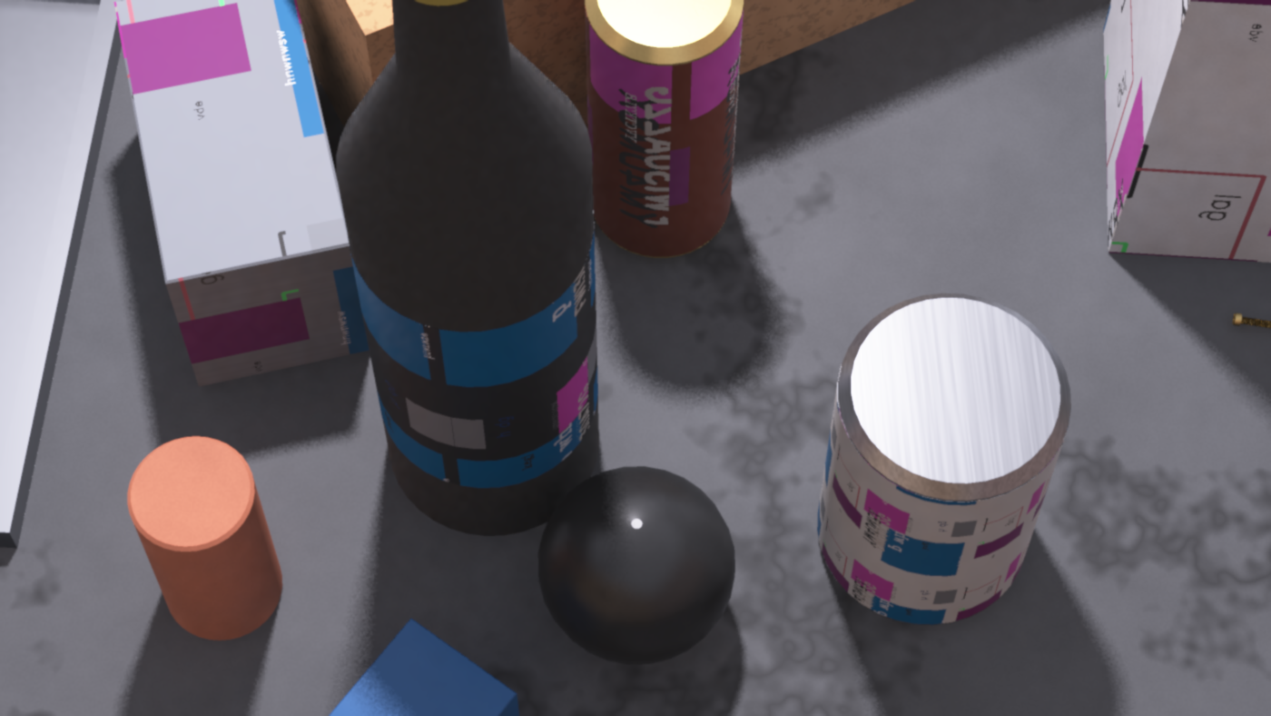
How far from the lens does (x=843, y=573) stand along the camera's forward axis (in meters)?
0.88

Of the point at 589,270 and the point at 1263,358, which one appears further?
the point at 1263,358

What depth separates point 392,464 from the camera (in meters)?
0.91

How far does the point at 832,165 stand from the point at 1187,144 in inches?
5.74

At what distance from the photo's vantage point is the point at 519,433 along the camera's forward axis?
2.746 ft

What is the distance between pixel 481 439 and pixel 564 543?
4.4 centimetres

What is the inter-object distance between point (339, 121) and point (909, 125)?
21.9 centimetres

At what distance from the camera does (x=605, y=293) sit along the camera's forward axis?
95.0 centimetres

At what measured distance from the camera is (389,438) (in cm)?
88.3

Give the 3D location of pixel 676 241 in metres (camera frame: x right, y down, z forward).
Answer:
(0.015, -0.043, 0.943)

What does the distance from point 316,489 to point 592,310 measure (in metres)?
0.15

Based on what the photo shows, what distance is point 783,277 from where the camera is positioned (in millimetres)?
953

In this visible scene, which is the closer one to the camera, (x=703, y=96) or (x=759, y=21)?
(x=703, y=96)

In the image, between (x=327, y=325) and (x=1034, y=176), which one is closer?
(x=327, y=325)

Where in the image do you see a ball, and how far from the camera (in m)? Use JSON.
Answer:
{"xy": [636, 565], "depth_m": 0.829}

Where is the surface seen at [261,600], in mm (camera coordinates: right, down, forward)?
(-128, 82, 872)

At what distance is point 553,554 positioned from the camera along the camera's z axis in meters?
0.84

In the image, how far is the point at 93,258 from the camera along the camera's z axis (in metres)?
0.96
